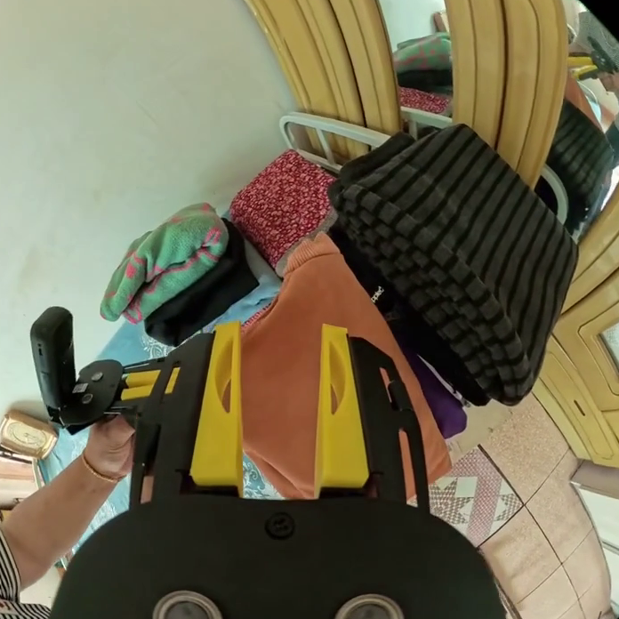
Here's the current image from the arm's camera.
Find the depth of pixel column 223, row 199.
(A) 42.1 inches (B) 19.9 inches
(A) 42.1 inches

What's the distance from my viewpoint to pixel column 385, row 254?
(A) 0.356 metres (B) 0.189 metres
(A) 0.356 metres

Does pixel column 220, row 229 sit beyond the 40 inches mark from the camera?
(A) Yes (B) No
(B) No

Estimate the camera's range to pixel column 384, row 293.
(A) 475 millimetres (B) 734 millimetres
(A) 475 millimetres

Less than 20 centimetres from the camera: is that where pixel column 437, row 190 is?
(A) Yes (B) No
(B) No

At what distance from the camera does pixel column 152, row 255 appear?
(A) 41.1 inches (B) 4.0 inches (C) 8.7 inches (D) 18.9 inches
(D) 18.9 inches

